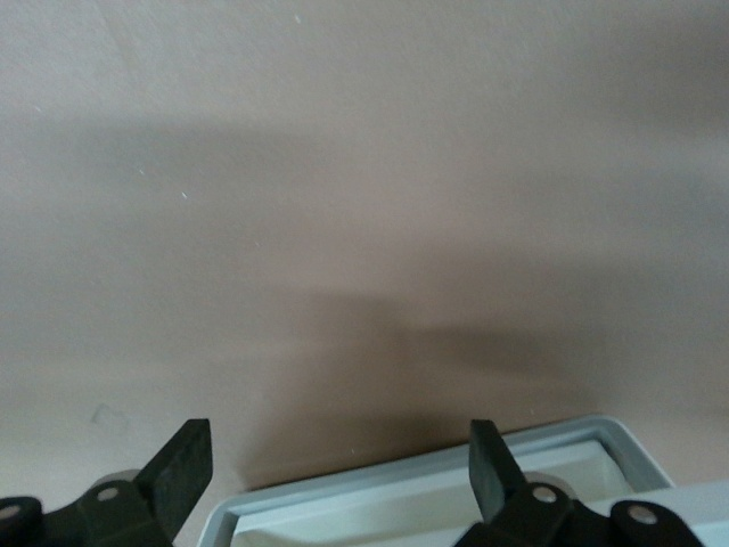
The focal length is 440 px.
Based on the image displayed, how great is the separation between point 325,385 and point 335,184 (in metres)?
0.132

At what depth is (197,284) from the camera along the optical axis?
10.46 inches

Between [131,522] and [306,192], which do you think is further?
[306,192]

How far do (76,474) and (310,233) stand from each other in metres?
0.265

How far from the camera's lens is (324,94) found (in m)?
0.223

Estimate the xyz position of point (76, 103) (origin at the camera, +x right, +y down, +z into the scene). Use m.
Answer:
(-0.152, -0.092, 0.229)

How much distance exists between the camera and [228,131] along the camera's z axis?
0.232 metres

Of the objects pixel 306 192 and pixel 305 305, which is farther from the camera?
pixel 305 305

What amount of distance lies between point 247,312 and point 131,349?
84 mm

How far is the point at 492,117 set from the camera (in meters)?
0.225

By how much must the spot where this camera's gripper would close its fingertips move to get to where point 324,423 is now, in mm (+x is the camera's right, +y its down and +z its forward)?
(-20, 37, 138)

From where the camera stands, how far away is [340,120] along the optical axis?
228 millimetres

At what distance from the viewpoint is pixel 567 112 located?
0.731ft

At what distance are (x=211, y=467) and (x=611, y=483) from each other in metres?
0.249

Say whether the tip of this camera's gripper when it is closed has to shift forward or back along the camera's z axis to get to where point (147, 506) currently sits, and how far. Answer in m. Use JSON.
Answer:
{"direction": "back", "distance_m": 0.054}

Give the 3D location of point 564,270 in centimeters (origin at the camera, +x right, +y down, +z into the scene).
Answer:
(11.4, -0.4, 25.5)

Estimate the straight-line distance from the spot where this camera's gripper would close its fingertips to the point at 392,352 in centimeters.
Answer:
11.9

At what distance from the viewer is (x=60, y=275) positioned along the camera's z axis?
0.874 feet

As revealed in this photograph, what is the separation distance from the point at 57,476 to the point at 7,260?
17.4 cm

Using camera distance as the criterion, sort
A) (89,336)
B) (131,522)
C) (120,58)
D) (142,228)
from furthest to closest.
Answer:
1. (89,336)
2. (142,228)
3. (120,58)
4. (131,522)

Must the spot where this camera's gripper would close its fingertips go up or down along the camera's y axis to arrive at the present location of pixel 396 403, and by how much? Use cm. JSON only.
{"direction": "down", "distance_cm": 2.2}

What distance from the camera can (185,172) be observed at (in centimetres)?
24.1

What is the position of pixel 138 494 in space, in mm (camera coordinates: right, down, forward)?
(-58, 54, 110)

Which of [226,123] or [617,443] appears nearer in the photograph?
[226,123]

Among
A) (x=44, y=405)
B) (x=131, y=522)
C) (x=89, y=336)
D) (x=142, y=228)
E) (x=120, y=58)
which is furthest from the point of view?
(x=44, y=405)

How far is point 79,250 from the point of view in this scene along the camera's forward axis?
10.24 inches

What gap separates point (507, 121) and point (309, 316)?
156mm
